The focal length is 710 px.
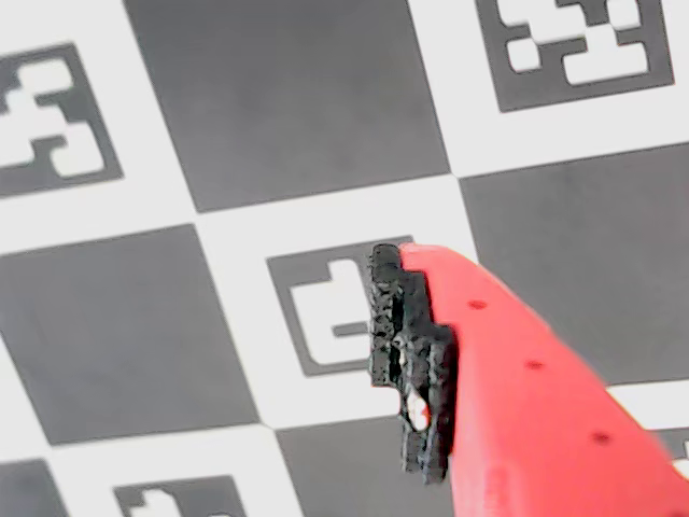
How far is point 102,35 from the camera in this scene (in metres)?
0.18
